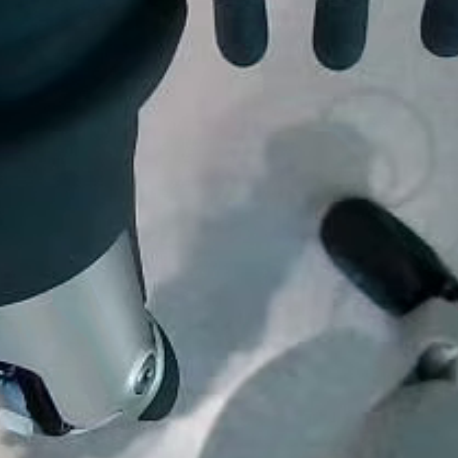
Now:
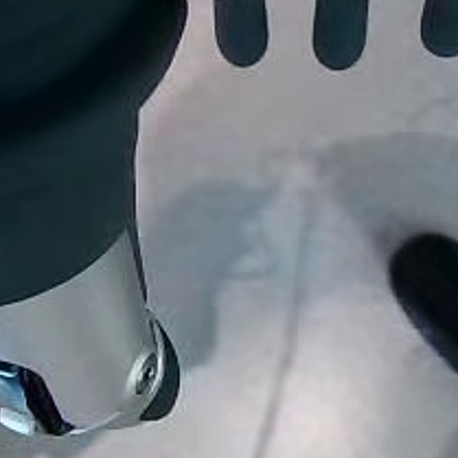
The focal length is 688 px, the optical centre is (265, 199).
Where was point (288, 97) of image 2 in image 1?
[227, 80]
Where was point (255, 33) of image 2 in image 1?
on the gripper
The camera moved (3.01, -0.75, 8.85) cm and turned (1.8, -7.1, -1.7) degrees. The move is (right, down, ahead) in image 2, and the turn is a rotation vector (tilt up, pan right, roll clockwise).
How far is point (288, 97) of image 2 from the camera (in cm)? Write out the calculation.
In image 1: (227, 80)
Lens distortion: small
With the camera's turn undone = (227, 80) rotated by (-1.8, 7.1, 1.7) degrees = (316, 102)
Parallax in x = 316 - 288 = 28 px
Pixels from centre = 316 - 265 = 51 px
Depth = (focal length * move right - pixels from centre * move ahead) / parallax = (688 * 3.01 - 51 * 8.85) / 28 = (2070.88 - 451.35) / 28 = 1619.53 / 28 = 57.8 cm
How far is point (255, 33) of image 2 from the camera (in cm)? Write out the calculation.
In image 1: it moves with the camera, so can't triangulate
Depth: about 19.1 cm
